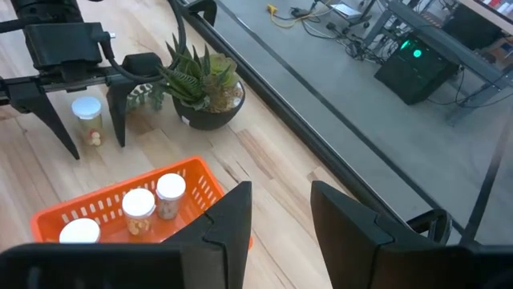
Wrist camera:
- Dragging the pill bottle located at 171,181 to the left in the image: toward the centre or away from the centre?
- away from the centre
- Could the gripper sweep through the whole right half of the photo and hit the part of the basket located at 97,205?
- no
